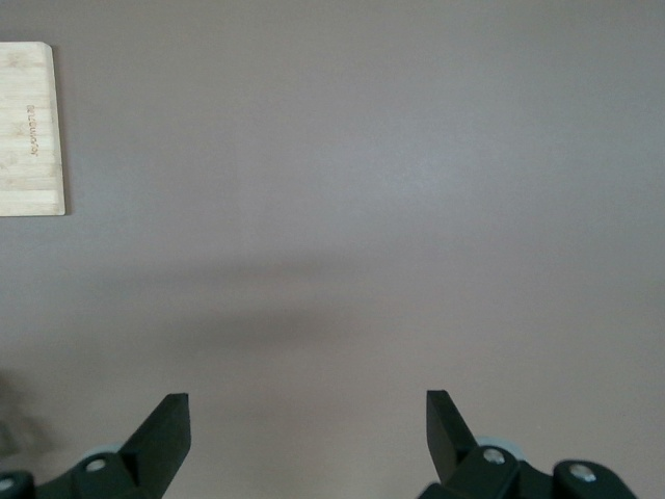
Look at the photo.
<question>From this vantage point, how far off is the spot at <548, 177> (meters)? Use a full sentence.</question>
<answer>Along the camera's viewing axis, the spot at <548, 177> is 0.566 m out.</answer>
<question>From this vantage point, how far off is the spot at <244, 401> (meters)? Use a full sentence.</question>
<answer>Along the camera's viewing axis, the spot at <244, 401> is 0.611 m out.</answer>
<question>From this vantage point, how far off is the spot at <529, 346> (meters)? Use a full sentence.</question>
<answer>Along the camera's viewing axis, the spot at <529, 346> is 0.591 m out.</answer>
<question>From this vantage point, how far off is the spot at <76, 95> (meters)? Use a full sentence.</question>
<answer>Along the camera's viewing axis, the spot at <76, 95> is 0.571 m out.</answer>
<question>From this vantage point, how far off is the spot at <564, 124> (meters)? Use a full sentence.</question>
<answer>Along the camera's viewing axis, the spot at <564, 124> is 0.558 m out.</answer>
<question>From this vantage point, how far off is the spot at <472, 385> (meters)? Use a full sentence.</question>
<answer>Along the camera's viewing axis, the spot at <472, 385> is 0.600 m out.</answer>
